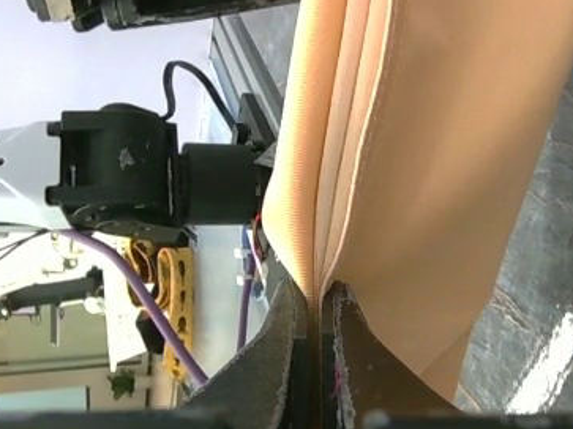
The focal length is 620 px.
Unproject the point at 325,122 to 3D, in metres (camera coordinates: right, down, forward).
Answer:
(0.009, -0.021, 0.138)

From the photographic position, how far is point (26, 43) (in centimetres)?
68.7

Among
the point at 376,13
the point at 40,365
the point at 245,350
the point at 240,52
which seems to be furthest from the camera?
the point at 40,365

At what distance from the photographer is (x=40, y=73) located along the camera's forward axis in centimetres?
71.0

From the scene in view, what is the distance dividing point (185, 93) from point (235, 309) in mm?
301

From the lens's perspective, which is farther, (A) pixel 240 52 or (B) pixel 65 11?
(A) pixel 240 52

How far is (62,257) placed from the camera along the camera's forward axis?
1353 millimetres

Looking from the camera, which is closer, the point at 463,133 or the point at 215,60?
the point at 463,133

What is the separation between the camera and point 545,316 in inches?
7.46

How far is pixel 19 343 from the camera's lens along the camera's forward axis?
5.863m

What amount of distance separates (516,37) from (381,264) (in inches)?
2.41

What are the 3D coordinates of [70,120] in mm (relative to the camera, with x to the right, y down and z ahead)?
(-143, -63, 419)

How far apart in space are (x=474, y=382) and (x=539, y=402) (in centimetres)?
3.6

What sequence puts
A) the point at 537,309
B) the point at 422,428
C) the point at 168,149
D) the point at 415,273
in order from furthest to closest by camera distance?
the point at 168,149 → the point at 537,309 → the point at 415,273 → the point at 422,428

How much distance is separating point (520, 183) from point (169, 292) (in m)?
0.720

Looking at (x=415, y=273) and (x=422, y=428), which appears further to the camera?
(x=415, y=273)

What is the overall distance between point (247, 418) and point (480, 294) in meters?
0.104

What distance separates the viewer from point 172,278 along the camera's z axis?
82.2 centimetres

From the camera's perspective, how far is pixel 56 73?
715mm

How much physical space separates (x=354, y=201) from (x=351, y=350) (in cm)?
4.6

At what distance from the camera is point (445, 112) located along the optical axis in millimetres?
137

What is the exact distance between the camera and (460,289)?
157 mm

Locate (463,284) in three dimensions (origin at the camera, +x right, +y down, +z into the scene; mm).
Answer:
(46, 18, 157)
